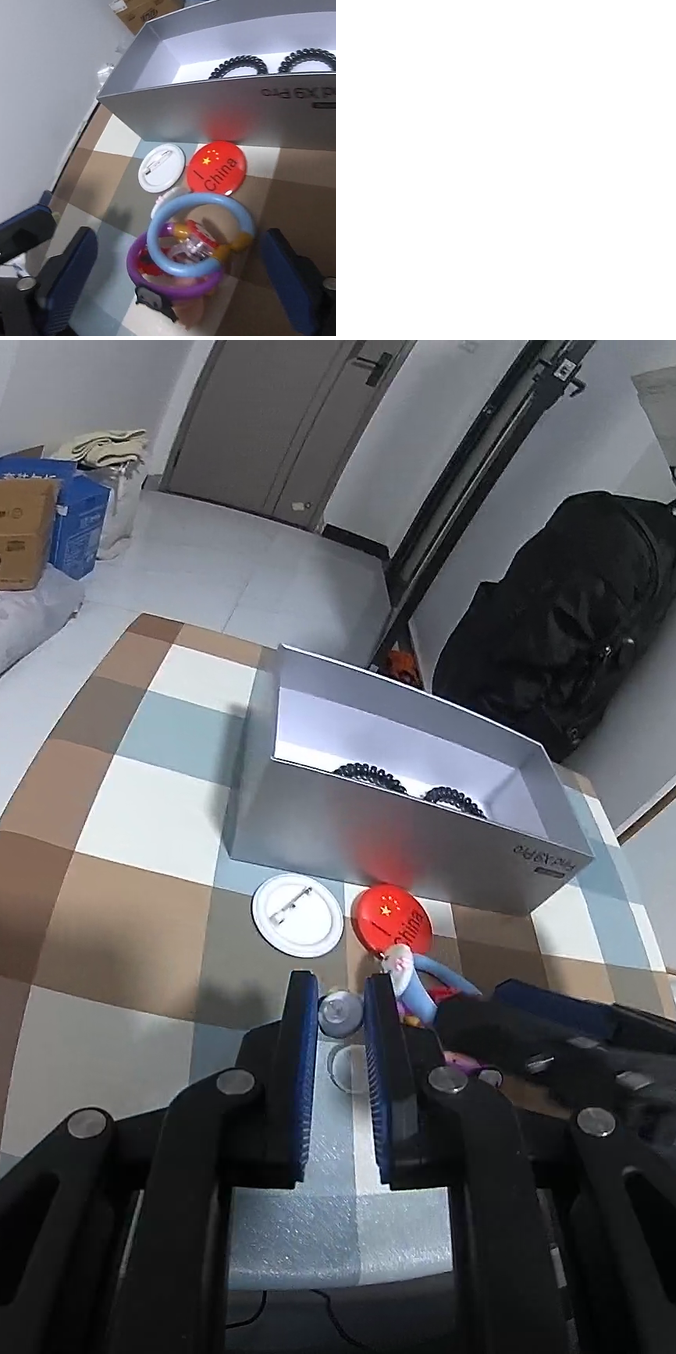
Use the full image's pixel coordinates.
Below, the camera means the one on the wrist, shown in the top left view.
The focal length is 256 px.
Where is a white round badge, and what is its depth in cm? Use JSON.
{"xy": [161, 168], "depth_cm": 19.8}
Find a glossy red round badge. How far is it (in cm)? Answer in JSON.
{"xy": [216, 169], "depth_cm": 16.6}
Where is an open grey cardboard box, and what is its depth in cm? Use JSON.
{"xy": [239, 112], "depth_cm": 13.9}
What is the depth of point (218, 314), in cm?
12.4
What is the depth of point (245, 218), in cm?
13.8
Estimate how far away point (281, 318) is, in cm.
10.6
